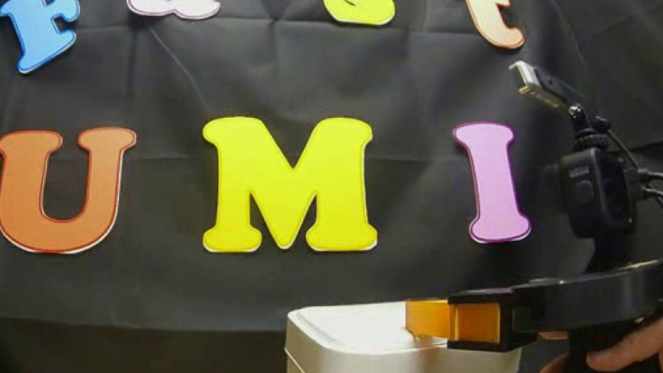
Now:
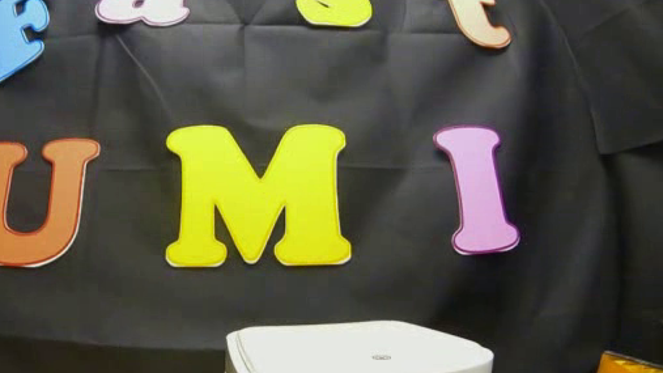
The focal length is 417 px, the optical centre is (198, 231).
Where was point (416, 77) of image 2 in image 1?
[436, 75]
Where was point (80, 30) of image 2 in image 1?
[111, 21]
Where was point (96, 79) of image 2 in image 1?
[129, 69]
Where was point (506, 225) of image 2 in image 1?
[519, 216]
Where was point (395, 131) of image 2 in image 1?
[417, 125]
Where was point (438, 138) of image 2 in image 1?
[457, 133]
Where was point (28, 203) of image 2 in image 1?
[64, 191]
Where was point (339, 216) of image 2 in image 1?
[366, 205]
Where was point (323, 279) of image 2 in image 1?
[352, 264]
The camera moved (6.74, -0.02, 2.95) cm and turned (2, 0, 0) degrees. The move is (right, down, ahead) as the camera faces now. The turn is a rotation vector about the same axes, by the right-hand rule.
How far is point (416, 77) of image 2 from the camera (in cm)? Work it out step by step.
In image 1: (436, 75)
Lens distortion: too large to triangulate
Estimated depth ≈ 73.1 cm
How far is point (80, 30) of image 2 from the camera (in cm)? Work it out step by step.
In image 1: (111, 21)
Lens distortion: too large to triangulate
Estimated depth ≈ 78.9 cm
